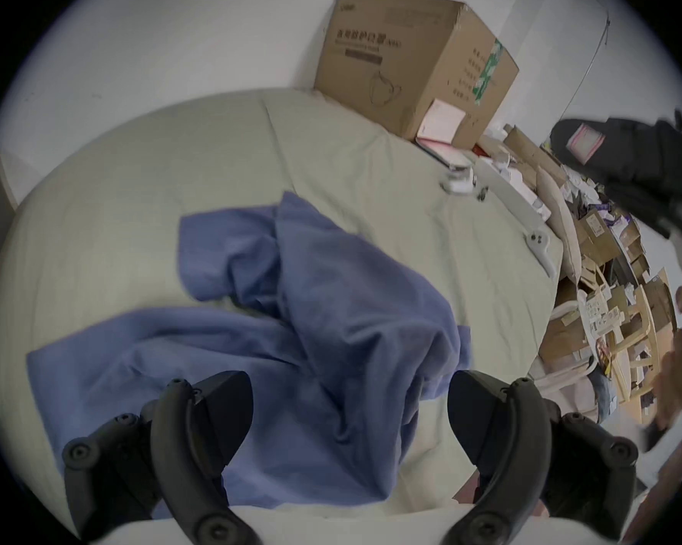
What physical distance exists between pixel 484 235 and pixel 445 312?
29.4cm

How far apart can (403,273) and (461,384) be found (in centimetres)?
11.1

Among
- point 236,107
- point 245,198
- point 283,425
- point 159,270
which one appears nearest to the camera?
point 283,425

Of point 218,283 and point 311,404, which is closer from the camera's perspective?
point 311,404

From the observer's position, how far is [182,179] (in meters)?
0.263

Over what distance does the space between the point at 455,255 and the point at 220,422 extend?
1.100 feet

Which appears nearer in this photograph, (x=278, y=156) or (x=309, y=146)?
(x=278, y=156)

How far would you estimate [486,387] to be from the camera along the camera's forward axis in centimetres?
6.6

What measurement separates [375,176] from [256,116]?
1.210 feet

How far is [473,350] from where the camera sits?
0.718 feet

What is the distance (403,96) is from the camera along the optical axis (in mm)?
487

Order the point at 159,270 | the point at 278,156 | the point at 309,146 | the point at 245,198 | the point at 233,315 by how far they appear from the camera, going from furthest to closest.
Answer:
the point at 309,146
the point at 278,156
the point at 245,198
the point at 159,270
the point at 233,315

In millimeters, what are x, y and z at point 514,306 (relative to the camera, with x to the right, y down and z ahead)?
(285, 55, 280)

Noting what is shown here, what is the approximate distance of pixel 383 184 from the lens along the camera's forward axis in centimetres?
35.9

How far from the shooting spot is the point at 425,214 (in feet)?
1.117

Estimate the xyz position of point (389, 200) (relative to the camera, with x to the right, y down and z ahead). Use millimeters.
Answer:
(78, -118, 335)

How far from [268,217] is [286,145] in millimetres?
223

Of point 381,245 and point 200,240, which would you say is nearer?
point 200,240

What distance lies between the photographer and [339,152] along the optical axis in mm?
391

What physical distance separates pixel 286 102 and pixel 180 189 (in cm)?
51.8

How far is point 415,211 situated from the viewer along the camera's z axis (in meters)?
0.335

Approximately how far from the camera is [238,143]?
13.58 inches

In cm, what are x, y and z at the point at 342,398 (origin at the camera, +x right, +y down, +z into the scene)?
(0.0, 9.2, 14.3)
